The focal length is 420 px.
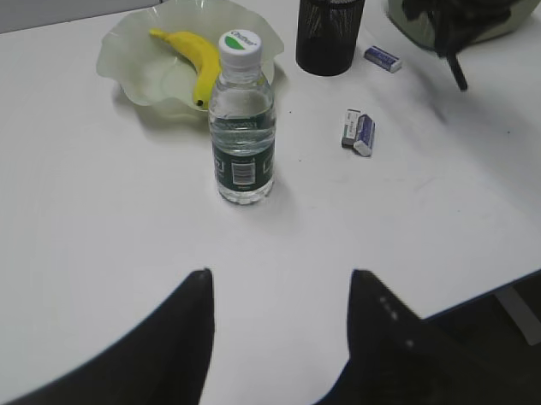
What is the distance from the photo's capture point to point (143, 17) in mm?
531

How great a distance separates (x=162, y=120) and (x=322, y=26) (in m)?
0.22

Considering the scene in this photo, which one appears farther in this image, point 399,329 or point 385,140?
point 385,140

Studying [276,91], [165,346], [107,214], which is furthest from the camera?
[276,91]

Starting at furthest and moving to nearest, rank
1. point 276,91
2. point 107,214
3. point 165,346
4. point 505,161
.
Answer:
point 276,91, point 505,161, point 107,214, point 165,346

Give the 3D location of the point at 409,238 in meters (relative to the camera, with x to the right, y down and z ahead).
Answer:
(0.133, 0.035, 0.404)

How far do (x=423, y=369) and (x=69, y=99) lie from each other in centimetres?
53.6

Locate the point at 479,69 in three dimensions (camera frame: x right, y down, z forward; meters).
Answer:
(0.278, -0.177, 0.557)

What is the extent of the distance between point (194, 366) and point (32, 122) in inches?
18.98

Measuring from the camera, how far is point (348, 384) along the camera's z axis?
0.33 metres

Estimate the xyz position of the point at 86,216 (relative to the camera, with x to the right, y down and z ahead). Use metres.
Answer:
(-0.179, 0.014, 0.412)

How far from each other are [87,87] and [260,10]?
28.3cm

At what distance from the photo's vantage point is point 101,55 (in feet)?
1.59

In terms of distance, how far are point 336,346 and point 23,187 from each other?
1.123ft

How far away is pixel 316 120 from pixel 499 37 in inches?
12.91

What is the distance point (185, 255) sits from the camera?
390mm

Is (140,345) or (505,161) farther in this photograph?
(505,161)

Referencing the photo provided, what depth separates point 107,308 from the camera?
36.0cm

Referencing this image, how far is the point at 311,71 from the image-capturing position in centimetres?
54.7

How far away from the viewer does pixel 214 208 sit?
42.0 cm

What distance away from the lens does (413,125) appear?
1.625 feet

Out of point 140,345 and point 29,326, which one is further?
point 29,326

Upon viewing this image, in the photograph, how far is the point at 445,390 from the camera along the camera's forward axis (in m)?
0.07
